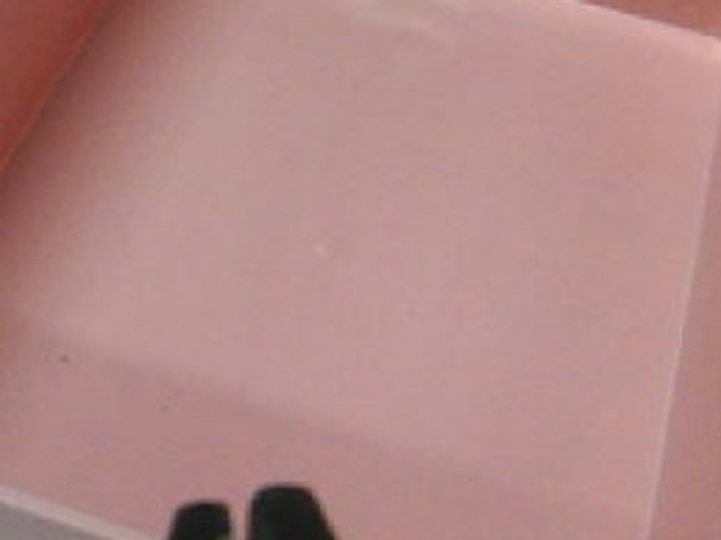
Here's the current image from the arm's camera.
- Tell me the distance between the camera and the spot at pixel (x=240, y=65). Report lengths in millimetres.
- 476 millimetres.
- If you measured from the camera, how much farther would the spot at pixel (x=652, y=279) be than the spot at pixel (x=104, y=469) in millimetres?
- 70 millimetres.
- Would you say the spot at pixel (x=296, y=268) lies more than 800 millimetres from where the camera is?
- No.
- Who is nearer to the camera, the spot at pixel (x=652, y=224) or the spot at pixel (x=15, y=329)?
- The spot at pixel (x=15, y=329).
